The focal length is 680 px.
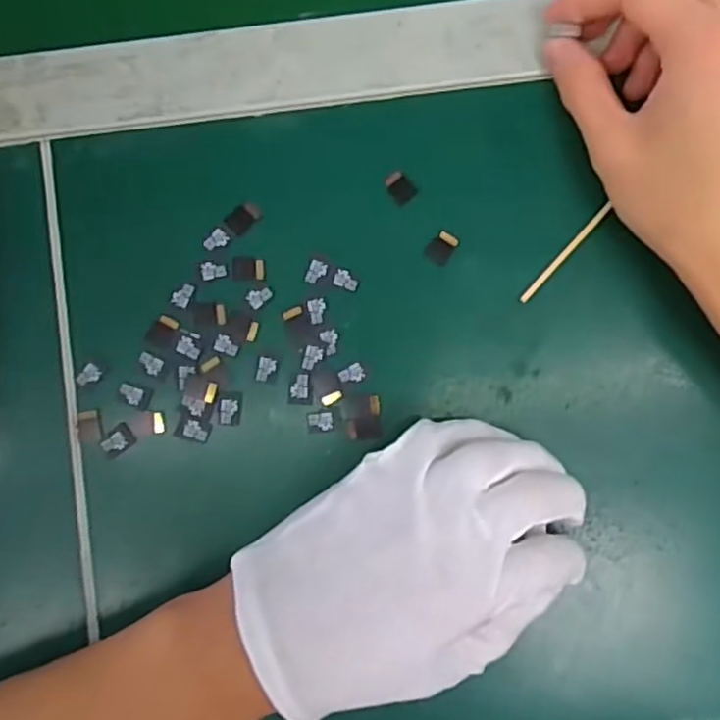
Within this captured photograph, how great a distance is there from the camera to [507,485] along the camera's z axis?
266 mm

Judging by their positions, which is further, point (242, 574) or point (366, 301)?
point (366, 301)

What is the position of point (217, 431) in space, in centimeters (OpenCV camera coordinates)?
(-6.6, 3.3, 31.8)

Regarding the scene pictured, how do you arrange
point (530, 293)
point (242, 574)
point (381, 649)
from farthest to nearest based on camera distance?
point (530, 293), point (242, 574), point (381, 649)

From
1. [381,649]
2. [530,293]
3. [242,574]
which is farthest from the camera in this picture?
[530,293]

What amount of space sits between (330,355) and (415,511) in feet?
0.290

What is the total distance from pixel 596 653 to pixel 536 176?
219mm

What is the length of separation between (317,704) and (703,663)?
0.177 metres

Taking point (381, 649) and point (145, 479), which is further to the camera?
point (145, 479)

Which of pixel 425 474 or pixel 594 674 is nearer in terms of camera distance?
pixel 425 474

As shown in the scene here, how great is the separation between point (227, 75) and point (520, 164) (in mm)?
141

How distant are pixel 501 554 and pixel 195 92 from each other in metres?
0.244

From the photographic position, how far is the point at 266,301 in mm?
316

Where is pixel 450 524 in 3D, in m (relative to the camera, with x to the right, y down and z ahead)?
(0.034, 0.061, 0.253)

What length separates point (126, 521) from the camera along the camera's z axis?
0.318 m

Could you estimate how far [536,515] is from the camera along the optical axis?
0.872 feet

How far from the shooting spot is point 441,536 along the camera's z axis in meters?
0.251

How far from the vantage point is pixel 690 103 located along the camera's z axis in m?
0.258

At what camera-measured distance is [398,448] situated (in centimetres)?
28.2

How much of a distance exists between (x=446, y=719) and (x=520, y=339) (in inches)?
6.90

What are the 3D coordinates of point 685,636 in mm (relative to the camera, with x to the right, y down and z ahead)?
(147, 125, 310)

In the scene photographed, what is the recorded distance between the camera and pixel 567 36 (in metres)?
0.300

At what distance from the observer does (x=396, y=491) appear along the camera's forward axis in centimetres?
26.6
